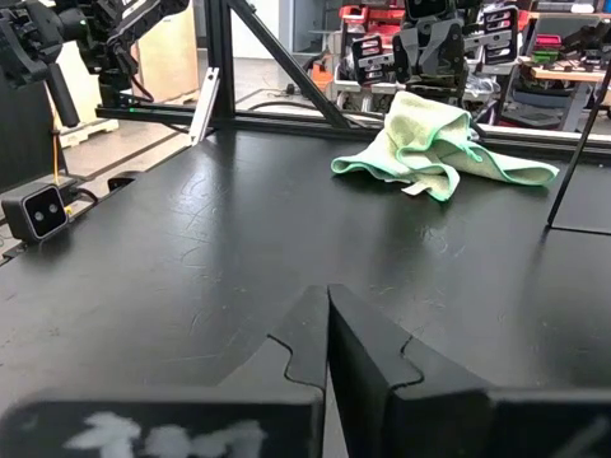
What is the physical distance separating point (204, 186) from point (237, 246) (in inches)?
6.10

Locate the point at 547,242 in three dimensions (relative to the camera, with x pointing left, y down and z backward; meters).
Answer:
(-0.244, 0.014, -0.426)

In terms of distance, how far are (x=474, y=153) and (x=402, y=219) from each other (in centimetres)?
16.9

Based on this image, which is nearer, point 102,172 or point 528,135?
point 528,135

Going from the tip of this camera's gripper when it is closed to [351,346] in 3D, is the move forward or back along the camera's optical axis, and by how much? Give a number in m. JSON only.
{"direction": "back", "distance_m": 0.034}

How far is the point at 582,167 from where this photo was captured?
62.2cm

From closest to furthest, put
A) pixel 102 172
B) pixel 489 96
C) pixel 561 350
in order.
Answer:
1. pixel 561 350
2. pixel 489 96
3. pixel 102 172

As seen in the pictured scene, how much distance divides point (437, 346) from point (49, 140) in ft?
9.160

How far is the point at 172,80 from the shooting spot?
384.9cm

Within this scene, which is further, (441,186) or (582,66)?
(582,66)

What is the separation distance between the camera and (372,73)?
21.03 inches

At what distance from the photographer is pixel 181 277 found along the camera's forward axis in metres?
0.347

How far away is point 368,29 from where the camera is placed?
6.961 feet

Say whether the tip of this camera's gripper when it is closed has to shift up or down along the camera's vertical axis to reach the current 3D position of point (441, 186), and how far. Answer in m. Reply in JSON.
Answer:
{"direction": "up", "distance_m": 0.070}

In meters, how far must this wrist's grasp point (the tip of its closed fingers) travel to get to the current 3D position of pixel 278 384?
0.053

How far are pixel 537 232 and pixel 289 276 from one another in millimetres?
276

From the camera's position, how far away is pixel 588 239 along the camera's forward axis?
43.2 cm

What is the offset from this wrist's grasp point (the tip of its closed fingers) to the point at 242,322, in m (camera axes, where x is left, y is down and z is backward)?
(0.052, 0.050, -0.193)

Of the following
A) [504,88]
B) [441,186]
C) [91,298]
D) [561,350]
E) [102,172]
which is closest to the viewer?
[561,350]

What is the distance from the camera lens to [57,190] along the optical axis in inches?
15.80

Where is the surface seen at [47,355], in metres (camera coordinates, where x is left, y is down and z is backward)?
(0.173, 0.085, -0.265)

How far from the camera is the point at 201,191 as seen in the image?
0.503m

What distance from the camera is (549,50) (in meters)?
2.215

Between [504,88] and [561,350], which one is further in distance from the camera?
[504,88]

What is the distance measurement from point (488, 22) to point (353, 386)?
506 millimetres

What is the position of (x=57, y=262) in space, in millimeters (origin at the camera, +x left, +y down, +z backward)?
(225, 31, -359)

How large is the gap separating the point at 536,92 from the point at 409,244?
2.747 meters
